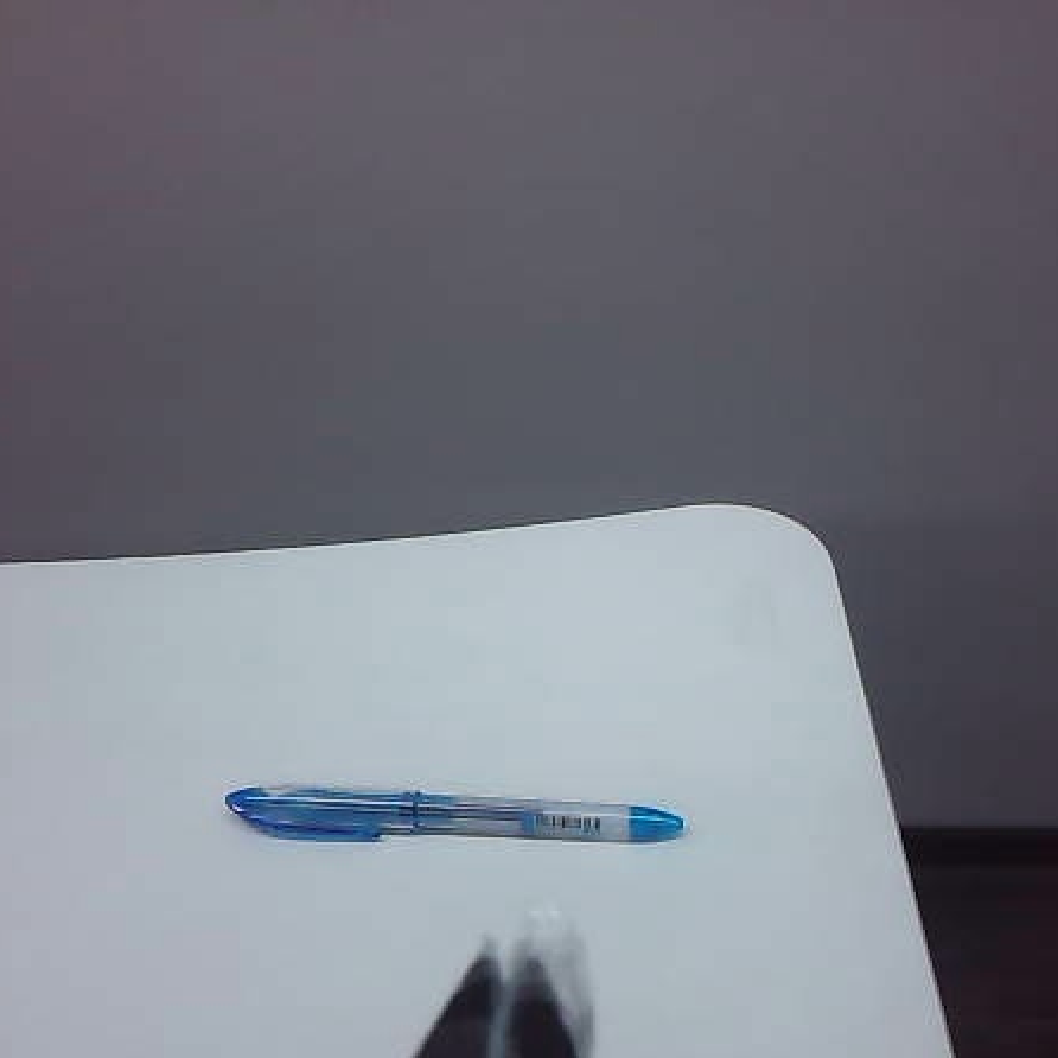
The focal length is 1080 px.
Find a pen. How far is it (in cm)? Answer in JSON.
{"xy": [456, 819], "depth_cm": 35.6}
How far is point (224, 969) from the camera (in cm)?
31.9
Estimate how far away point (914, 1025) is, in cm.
29.2
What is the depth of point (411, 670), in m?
0.419
